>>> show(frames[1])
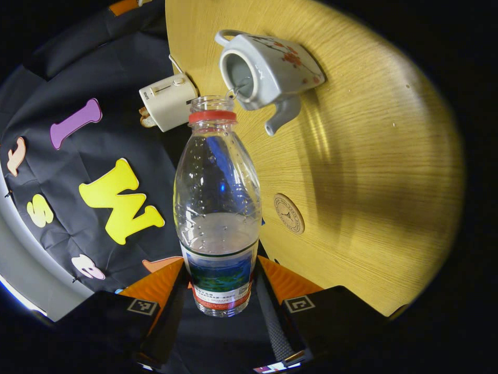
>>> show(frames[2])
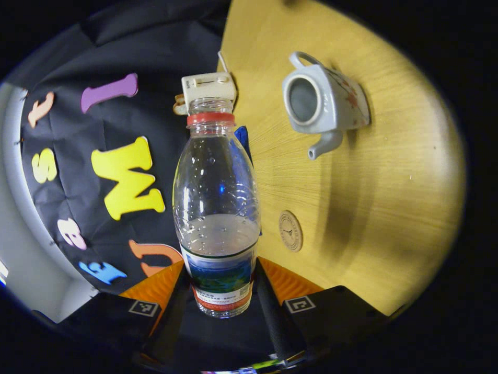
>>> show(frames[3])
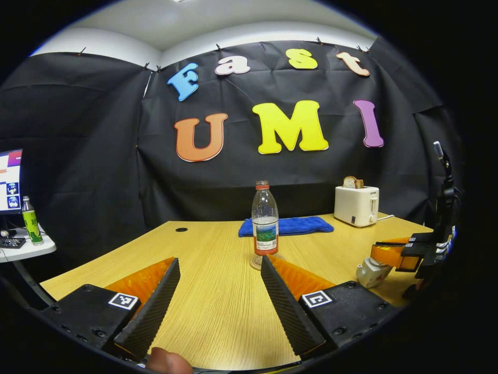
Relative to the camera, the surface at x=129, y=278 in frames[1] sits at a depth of 54.1cm.
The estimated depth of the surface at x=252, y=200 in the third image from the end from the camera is 10.1cm.
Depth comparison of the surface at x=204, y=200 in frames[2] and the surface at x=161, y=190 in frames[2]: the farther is the surface at x=161, y=190 in frames[2].
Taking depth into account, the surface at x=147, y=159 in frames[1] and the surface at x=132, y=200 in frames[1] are 18.4cm apart.
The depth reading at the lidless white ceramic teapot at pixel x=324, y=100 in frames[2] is 7.3cm.
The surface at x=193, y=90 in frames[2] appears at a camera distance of 32.1cm.
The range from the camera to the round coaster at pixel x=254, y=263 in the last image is 32.9cm.
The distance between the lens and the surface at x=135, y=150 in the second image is 49.4cm.
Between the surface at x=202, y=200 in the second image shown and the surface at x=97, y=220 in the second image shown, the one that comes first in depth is the surface at x=202, y=200 in the second image shown.
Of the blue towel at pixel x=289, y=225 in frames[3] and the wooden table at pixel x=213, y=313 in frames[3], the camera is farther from the blue towel.
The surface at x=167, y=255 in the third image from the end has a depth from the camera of 57.0cm.
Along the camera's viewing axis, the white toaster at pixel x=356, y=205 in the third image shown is 48.4cm out.
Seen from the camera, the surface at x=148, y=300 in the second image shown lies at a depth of 6.5cm.
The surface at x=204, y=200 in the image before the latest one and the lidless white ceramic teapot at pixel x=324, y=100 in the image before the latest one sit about 9.4cm from each other.
